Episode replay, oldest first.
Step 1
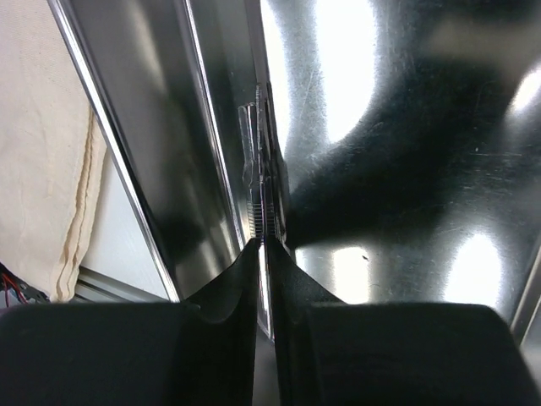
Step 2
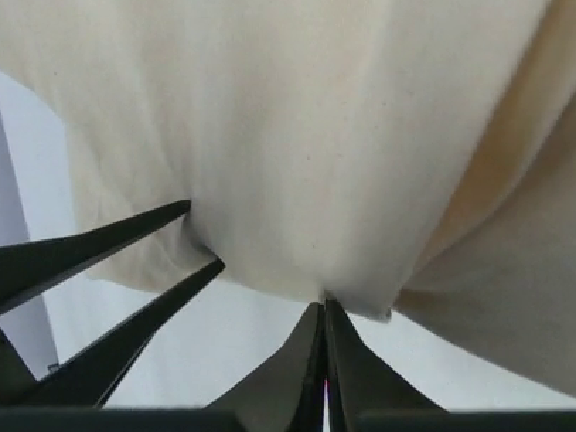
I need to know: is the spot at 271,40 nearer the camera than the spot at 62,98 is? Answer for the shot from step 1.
Yes

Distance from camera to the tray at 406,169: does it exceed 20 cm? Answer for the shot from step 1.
No

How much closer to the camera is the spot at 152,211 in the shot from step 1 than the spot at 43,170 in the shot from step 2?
43.5 cm

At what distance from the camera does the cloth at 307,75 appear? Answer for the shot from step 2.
About 14.7 cm

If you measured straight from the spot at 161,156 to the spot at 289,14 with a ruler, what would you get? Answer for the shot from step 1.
About 6.2 cm

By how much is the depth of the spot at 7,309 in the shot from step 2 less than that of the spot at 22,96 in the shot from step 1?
3.6 cm

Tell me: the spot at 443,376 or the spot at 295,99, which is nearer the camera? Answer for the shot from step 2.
The spot at 295,99

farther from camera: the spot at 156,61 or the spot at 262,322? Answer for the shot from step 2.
The spot at 262,322

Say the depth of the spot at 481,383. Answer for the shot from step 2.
About 17.6 cm

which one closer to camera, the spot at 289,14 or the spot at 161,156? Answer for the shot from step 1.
The spot at 289,14

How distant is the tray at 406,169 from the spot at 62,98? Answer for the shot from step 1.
About 17.2 cm

